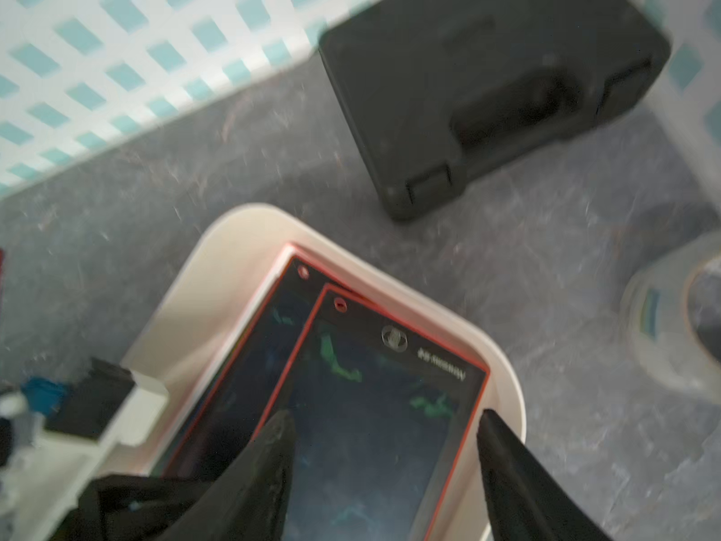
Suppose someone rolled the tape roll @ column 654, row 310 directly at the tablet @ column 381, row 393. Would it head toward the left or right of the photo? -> Left.
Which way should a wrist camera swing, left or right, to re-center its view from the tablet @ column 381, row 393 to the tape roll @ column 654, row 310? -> Right.
